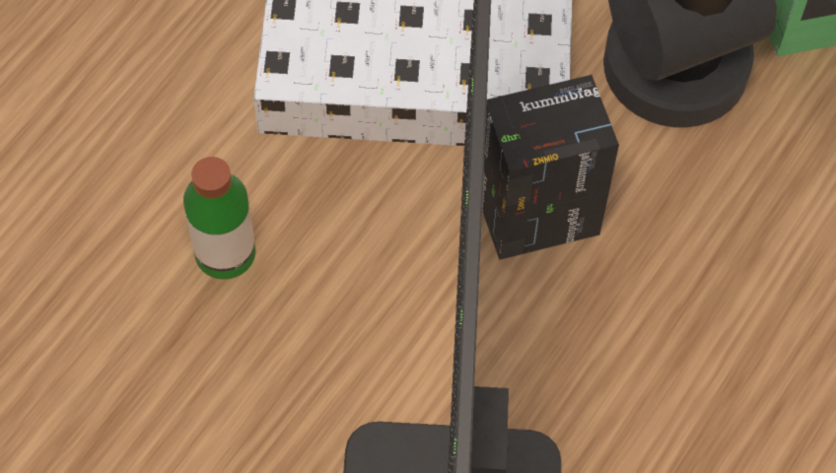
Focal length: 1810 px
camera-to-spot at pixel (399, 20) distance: 1.55 meters.
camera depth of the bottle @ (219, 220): 1.41 meters.
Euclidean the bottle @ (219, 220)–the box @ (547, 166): 0.26 meters.
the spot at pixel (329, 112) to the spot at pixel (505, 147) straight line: 0.20 meters.
